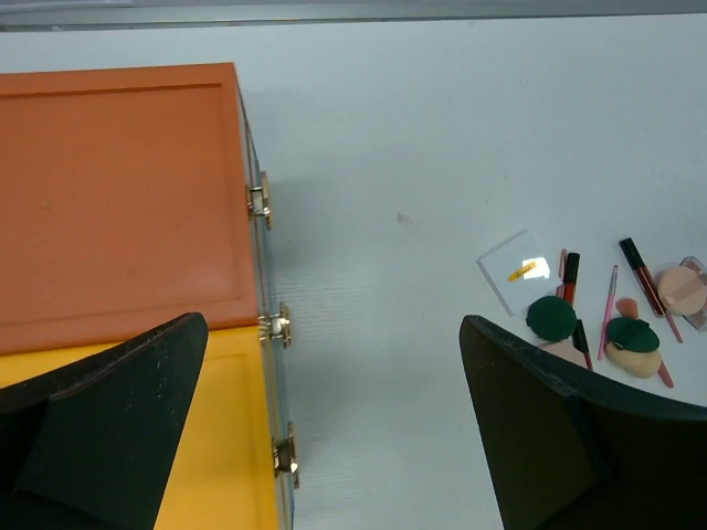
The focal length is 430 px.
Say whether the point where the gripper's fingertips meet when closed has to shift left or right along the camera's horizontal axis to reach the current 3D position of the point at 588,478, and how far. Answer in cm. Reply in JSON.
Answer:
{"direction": "right", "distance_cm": 4.5}

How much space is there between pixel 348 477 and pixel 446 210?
0.323 m

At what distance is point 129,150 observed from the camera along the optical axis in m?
0.257

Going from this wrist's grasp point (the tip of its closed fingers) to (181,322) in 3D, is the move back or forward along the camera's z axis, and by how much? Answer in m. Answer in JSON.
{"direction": "back", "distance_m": 0.019}

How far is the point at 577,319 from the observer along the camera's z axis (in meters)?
0.504

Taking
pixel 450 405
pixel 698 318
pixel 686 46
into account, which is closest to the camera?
pixel 450 405

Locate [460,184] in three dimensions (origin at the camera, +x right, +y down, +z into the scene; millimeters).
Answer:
(136, -106, 526)

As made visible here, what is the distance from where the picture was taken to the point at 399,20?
1.839 ft

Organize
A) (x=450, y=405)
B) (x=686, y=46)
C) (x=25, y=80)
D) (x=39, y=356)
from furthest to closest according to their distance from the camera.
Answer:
1. (x=686, y=46)
2. (x=450, y=405)
3. (x=25, y=80)
4. (x=39, y=356)

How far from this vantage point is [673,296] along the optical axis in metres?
0.510

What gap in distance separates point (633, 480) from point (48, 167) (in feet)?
0.990

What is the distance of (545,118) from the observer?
1.816 feet

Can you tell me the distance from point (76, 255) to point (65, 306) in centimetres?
2.9

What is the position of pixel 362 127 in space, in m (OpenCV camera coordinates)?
(0.017, -0.175, 0.525)

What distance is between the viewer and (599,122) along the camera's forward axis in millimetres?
562

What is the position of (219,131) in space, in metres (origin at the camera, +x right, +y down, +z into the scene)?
(-0.079, -0.086, 0.264)

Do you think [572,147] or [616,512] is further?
[572,147]

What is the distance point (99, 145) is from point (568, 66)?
0.577m

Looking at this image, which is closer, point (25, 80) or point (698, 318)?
point (25, 80)

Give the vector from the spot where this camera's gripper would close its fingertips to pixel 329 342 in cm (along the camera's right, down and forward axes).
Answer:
(-1.6, 6.2, 33.2)

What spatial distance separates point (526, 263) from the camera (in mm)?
511

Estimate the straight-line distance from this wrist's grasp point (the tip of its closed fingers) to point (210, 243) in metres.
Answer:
0.133

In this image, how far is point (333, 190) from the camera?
50.8 centimetres

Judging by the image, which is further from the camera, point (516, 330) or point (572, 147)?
point (572, 147)

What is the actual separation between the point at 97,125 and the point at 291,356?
0.296 metres

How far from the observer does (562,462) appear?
7.9cm

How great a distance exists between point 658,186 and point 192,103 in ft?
1.901
